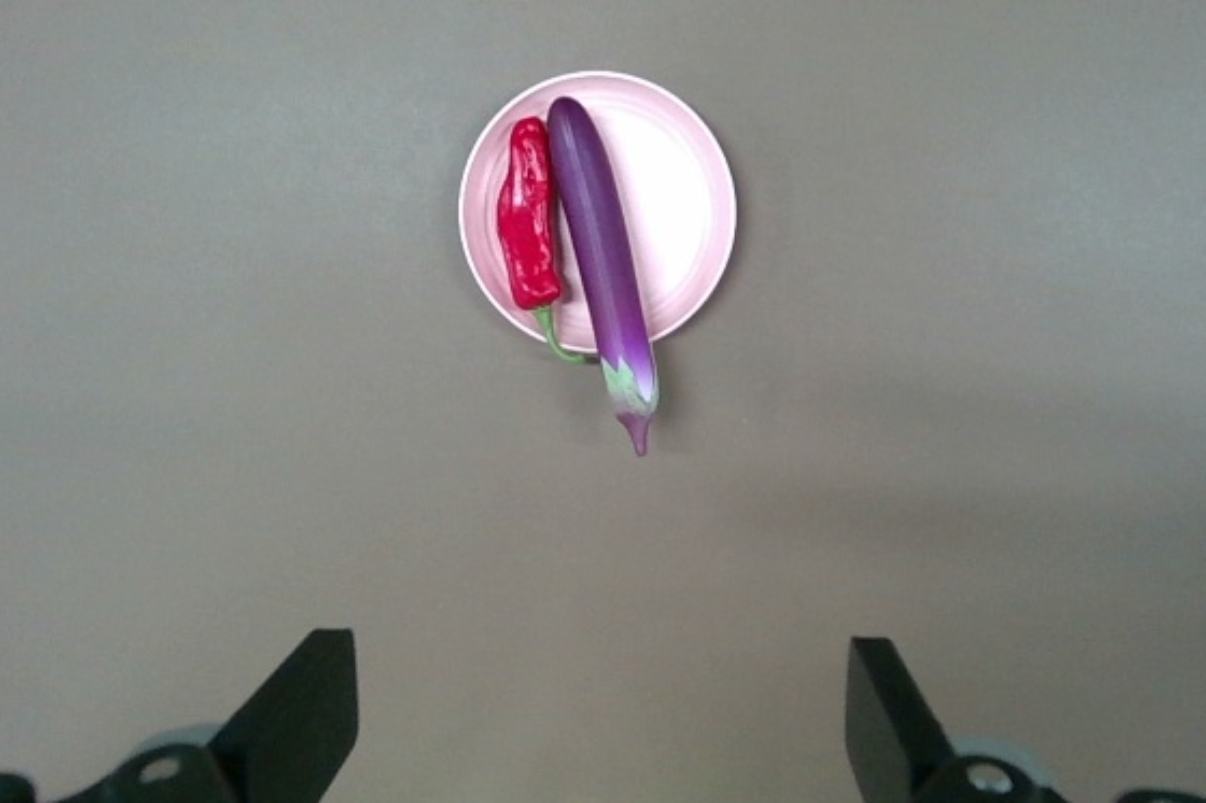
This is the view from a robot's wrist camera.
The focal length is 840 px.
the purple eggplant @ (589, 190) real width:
0.037 metres
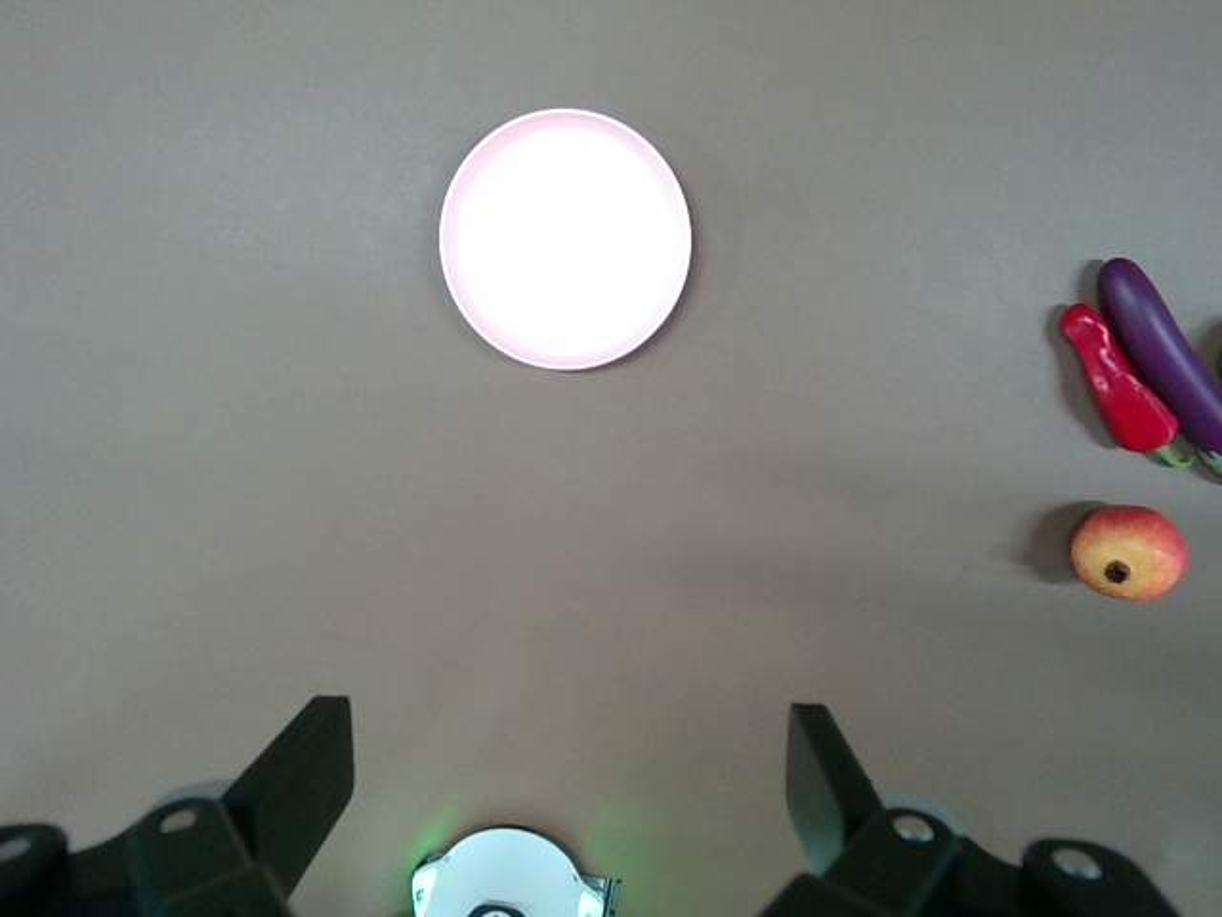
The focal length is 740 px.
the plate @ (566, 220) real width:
0.197 metres
